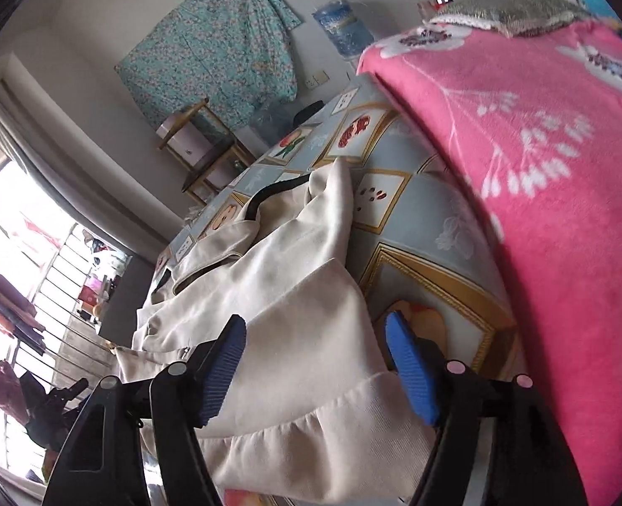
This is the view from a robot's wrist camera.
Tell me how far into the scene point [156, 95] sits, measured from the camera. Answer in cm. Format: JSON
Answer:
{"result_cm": 143.6}
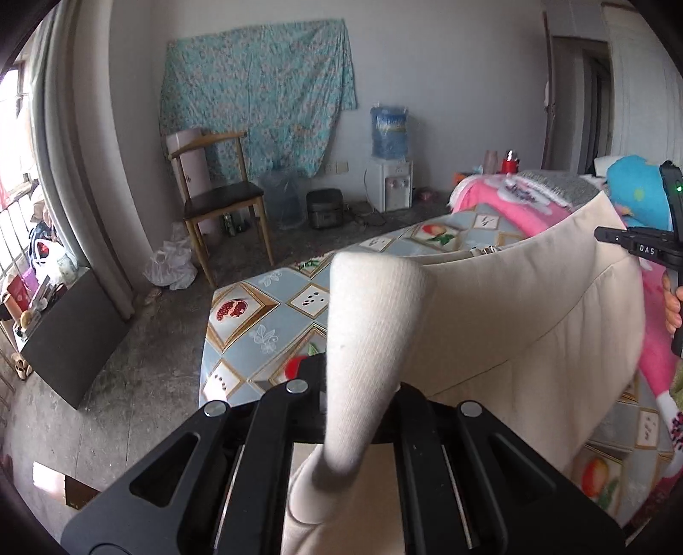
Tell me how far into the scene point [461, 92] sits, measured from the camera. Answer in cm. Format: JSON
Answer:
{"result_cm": 161.5}
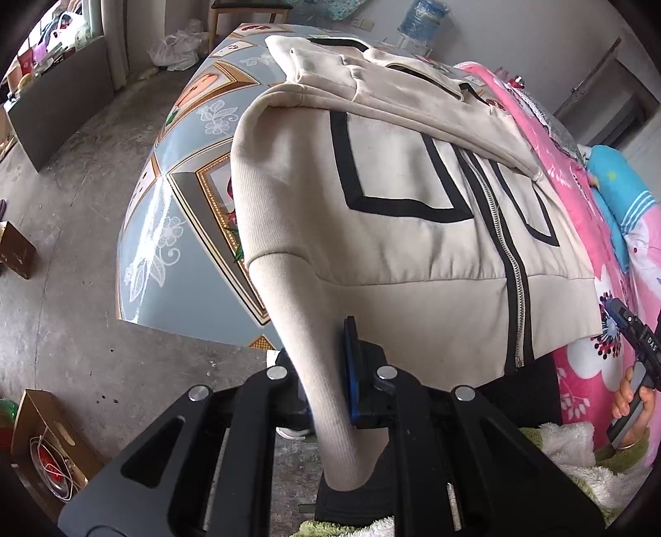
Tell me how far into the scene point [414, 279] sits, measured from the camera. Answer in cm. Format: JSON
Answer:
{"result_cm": 15.8}
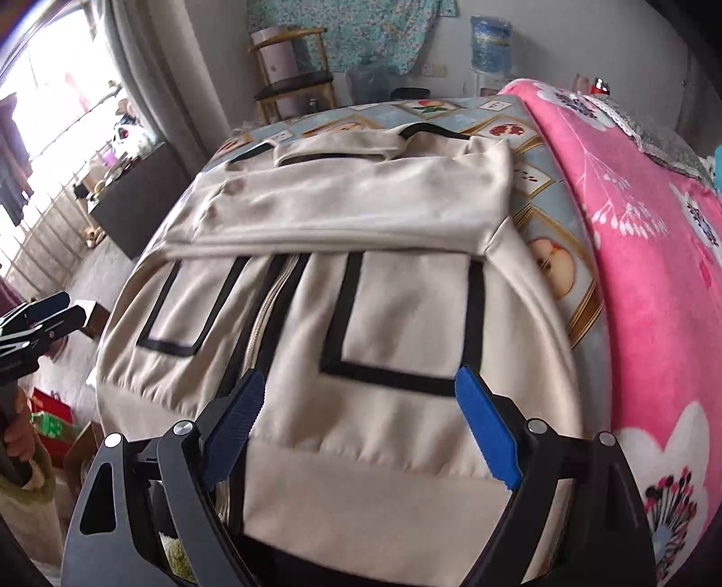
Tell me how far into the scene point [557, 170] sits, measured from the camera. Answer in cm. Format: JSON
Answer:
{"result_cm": 27.8}
